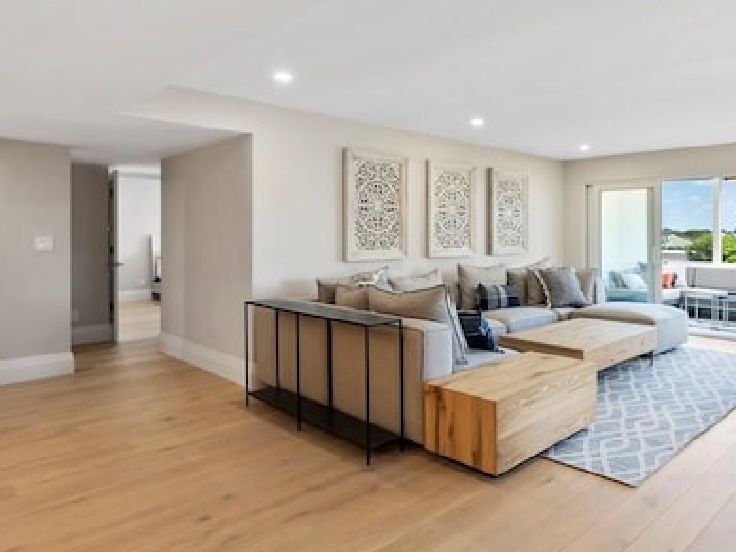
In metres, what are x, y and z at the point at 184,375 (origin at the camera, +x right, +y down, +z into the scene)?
(-1.60, 0.87, 5.17)

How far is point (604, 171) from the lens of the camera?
7.14 meters

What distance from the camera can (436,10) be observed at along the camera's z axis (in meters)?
2.48

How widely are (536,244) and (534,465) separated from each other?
4.71 metres

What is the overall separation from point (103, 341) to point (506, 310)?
4.78 metres

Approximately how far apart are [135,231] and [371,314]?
8922 millimetres

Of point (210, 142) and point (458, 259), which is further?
point (458, 259)

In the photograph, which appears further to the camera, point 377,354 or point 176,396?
point 176,396

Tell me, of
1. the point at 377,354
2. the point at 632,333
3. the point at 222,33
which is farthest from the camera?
the point at 632,333

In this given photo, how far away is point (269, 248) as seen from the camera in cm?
455

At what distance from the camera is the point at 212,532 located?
252 cm

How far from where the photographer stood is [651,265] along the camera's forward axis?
22.2 feet

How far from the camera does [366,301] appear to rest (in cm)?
392

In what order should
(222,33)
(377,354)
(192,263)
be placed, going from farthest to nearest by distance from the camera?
(192,263)
(377,354)
(222,33)

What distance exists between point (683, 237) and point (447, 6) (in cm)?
685

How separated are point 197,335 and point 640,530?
433 centimetres

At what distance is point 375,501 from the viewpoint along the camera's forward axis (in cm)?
267

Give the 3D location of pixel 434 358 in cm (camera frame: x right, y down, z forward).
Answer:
(40, 47, 310)

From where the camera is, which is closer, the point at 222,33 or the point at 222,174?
the point at 222,33

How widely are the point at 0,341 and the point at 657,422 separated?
535 centimetres

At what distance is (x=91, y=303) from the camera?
22.7 ft

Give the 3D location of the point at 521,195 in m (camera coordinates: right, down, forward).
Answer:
(2.10, -1.09, 6.85)

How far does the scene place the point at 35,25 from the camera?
232 cm
